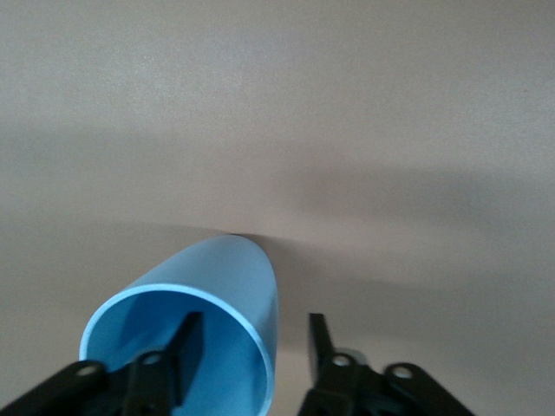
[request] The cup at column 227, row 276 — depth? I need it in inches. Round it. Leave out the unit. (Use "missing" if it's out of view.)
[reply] 5
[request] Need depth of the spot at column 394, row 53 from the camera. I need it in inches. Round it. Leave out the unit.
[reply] 8
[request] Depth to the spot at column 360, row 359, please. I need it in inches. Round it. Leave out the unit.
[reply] 5
